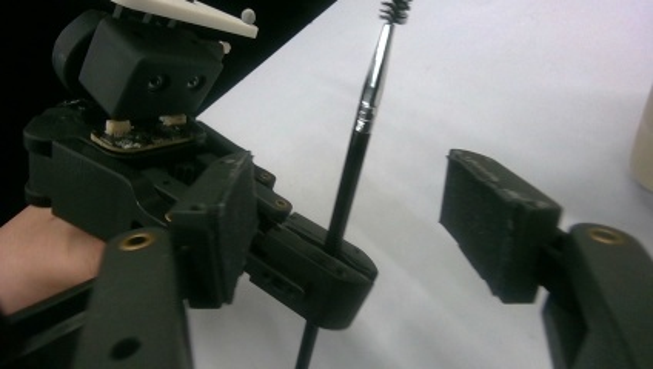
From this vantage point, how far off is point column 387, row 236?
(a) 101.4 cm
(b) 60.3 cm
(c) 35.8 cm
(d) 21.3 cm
d
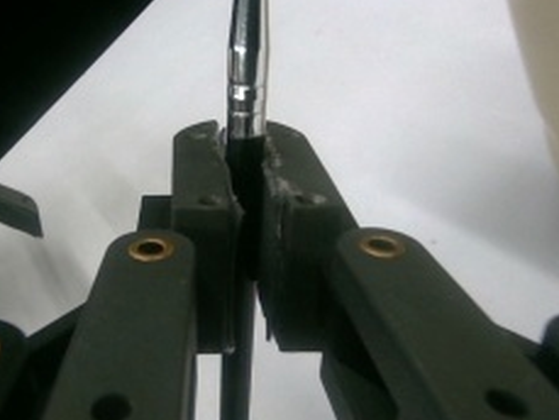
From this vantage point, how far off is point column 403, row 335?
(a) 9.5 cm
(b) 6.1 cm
b
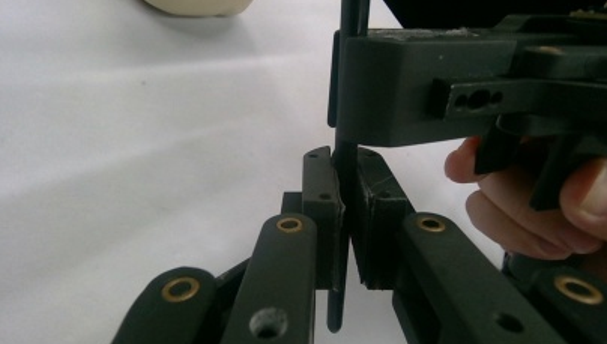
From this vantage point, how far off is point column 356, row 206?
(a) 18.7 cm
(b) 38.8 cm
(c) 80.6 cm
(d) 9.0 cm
d
